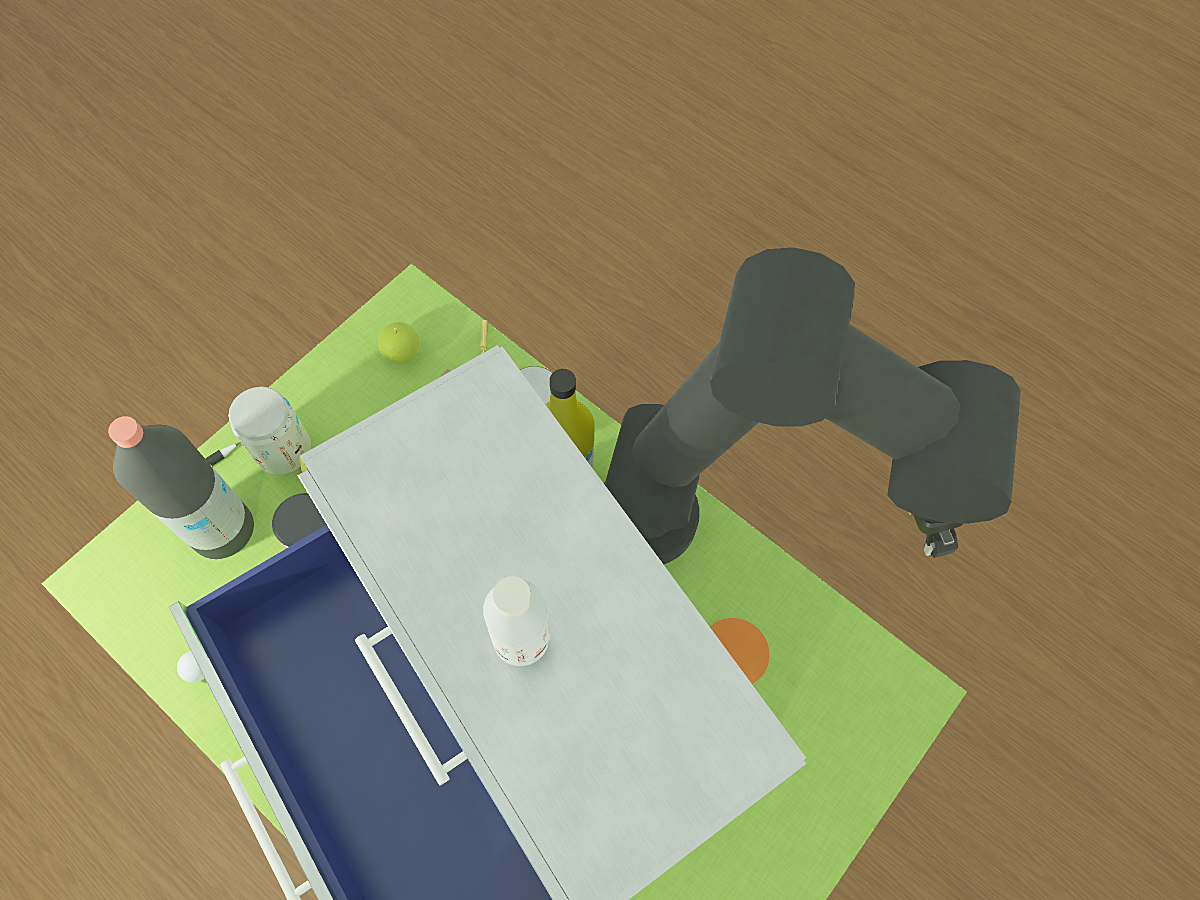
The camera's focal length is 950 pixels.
**How far away does the jar @ (269, 430) sit from the point where this was shot?**
Approximately 122.8 cm.

**What's the depth to pixel (394, 876)?**
100.8 cm, roughly.

**What is the distance between the camera and pixel (696, 14)?**
Depth: 297.0 cm.

**Report the depth value at the bottle @ (180, 487).**
108.9 cm from the camera.

**How far apart, point to point, are the bottle @ (180, 487) and the jar @ (269, 430)?**
My estimate is 16.4 cm.

